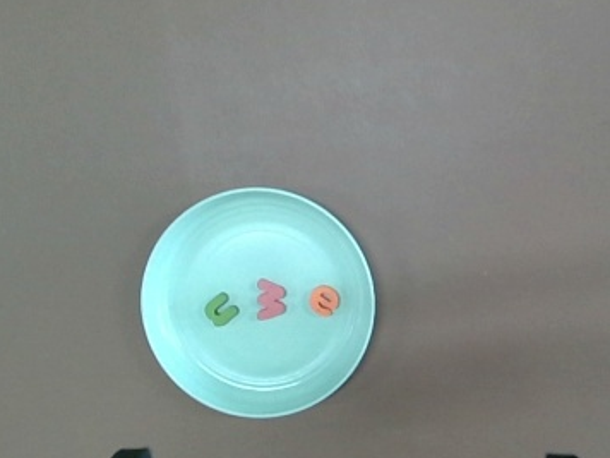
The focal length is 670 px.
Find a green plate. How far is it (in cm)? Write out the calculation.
Location: (259, 367)
Opposite edges: (141, 302), (376, 302)
Size in pixels = 376 - 141 = 235 px
Physical size ≈ 19.9 cm
Depth = focal length * physical size / size in pixels = 670 * 19.9 / 235 = 56.7 cm
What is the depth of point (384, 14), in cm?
56.8
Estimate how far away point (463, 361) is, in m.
0.593
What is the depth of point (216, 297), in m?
0.580
